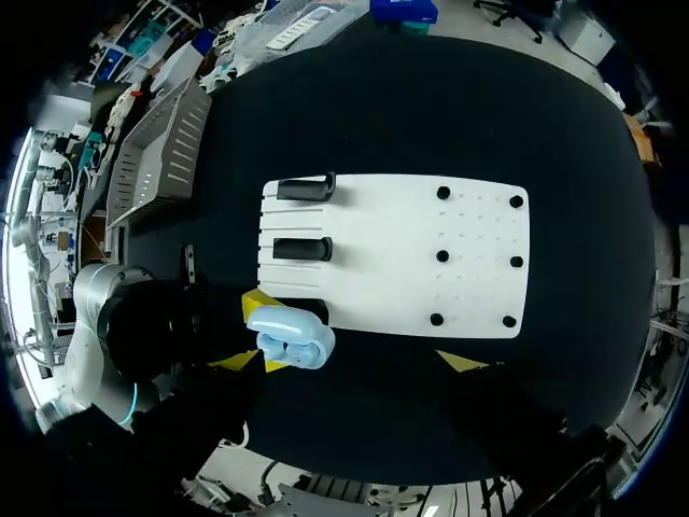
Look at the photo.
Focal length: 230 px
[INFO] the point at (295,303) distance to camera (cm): 22.1
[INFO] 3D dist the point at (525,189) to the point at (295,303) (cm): 27.8
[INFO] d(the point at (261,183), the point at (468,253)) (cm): 25.2
